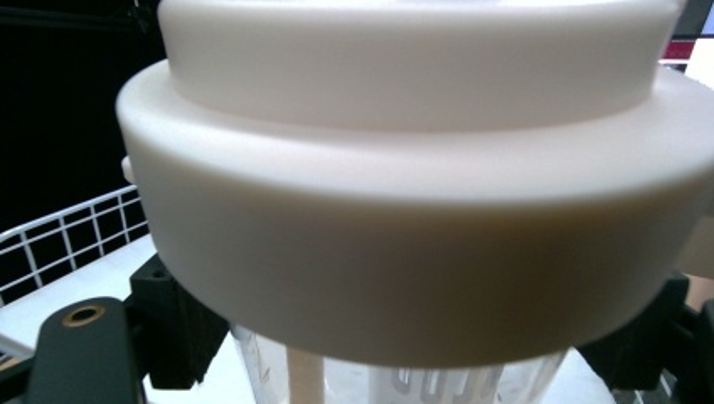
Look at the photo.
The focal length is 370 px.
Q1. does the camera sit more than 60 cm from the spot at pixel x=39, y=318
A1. Nope.

